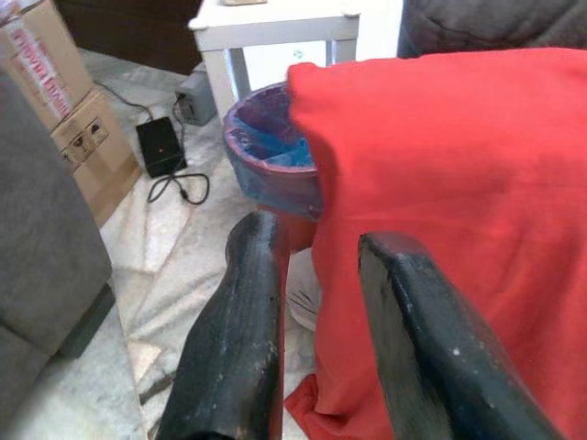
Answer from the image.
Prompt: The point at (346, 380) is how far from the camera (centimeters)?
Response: 39.2 centimeters

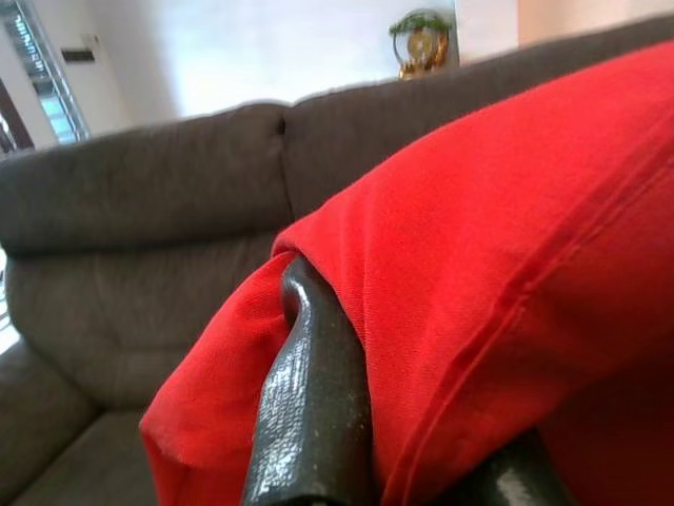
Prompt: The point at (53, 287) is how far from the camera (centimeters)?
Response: 86.0 centimeters

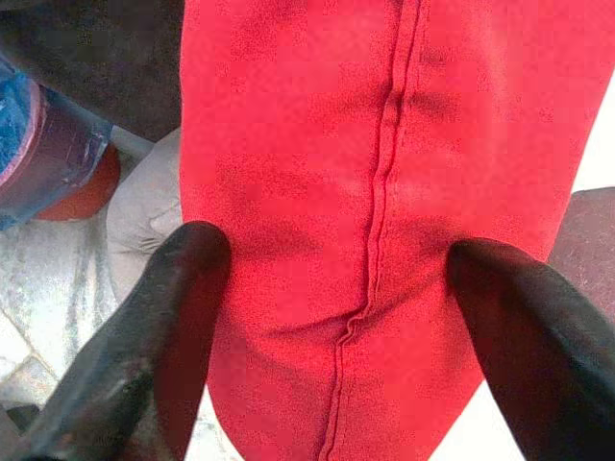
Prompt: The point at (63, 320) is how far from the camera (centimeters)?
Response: 69.6 centimeters

